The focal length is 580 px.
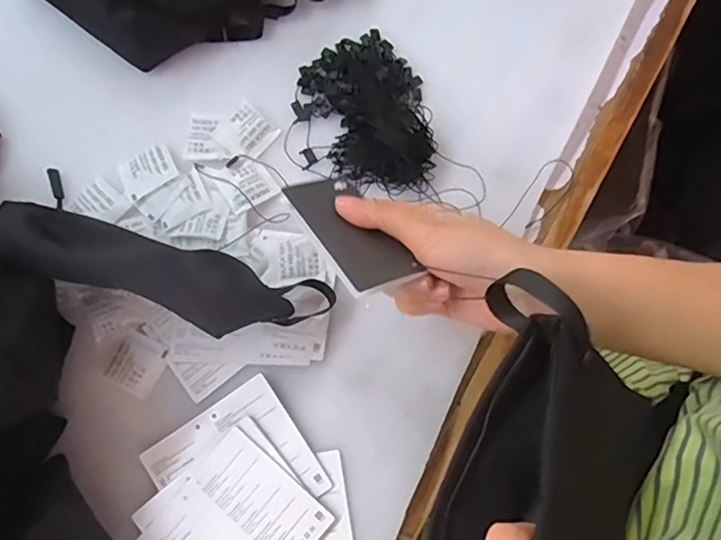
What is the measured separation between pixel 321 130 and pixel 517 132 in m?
0.15

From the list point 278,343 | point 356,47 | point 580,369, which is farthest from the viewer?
point 356,47

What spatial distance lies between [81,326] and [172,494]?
0.14 meters

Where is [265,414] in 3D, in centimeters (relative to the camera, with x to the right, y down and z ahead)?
(-6.4, 9.8, 39.3)

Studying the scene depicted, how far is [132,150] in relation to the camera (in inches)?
17.56

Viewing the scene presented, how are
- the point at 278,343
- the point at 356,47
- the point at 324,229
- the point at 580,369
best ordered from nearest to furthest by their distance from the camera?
the point at 580,369 < the point at 324,229 < the point at 278,343 < the point at 356,47

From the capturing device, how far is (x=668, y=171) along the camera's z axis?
25.63 inches

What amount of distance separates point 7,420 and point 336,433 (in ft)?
0.64

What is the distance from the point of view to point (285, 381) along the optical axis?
402 millimetres

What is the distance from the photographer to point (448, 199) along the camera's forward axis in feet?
1.38

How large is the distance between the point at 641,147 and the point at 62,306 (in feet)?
1.87

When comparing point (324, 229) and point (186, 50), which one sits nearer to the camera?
point (324, 229)

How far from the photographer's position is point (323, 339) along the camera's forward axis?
1.344ft

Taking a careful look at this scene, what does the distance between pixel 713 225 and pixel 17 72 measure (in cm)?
70.1

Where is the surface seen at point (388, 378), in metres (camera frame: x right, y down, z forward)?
(0.019, 0.076, 0.402)

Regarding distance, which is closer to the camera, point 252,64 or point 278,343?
point 278,343

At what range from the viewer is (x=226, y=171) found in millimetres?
433

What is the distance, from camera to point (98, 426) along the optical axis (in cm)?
40.3

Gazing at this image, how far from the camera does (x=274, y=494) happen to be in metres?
0.38

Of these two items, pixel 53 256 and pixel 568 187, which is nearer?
pixel 53 256

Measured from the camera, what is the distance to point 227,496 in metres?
0.38

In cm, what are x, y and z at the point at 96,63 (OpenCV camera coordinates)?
(-21.0, -16.5, 46.1)

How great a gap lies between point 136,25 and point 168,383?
263 millimetres
